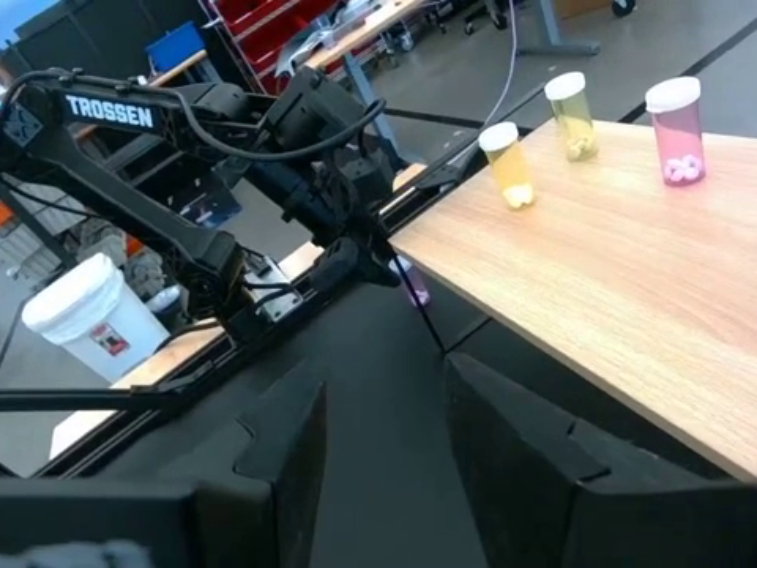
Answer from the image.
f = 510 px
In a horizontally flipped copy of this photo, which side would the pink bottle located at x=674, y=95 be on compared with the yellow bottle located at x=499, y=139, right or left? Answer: left
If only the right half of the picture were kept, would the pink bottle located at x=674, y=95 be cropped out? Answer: no
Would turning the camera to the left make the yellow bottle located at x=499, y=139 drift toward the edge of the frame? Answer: yes
